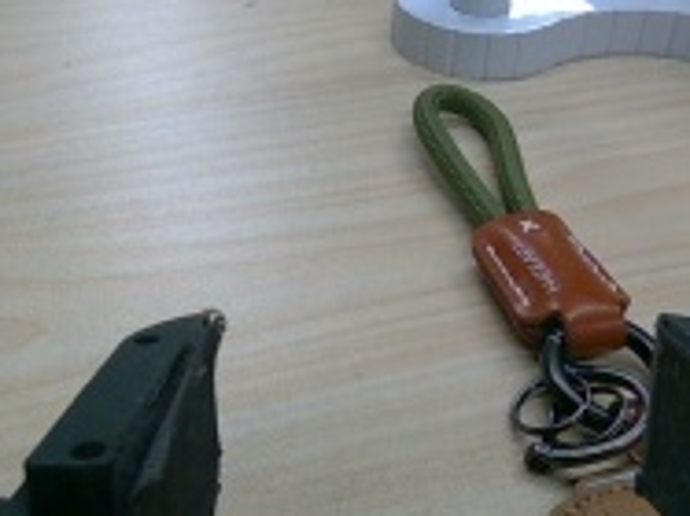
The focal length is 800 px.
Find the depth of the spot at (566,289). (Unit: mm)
about 163 mm
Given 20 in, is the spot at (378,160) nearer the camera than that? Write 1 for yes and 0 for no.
1
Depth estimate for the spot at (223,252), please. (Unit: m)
about 0.19 m
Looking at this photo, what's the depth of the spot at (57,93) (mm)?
about 246 mm
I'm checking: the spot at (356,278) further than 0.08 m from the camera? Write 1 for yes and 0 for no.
1
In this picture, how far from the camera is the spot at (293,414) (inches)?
about 6 in
